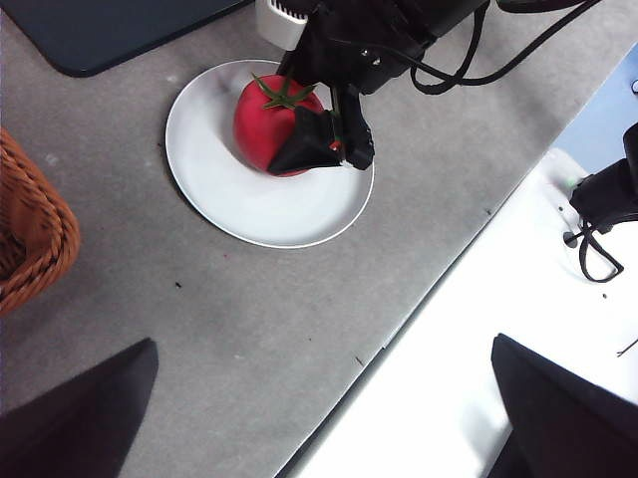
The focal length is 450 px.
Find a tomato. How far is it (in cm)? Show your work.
Position in the image: (264, 114)
Edges: (238, 147), (297, 82)
Span in pixels = √((297 - 238)² + (147 - 82)²) = 88 px
Real span ≈ 7.0 cm
Distance from the camera = focal length × real span / span in pixels = 450 × 7.0 / 88 = 35.8 cm
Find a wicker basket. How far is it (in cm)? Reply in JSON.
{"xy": [38, 224], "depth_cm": 28.4}
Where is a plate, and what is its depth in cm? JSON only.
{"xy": [304, 209], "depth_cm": 40.6}
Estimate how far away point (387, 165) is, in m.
0.460
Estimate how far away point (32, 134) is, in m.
0.352
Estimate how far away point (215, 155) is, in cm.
39.3
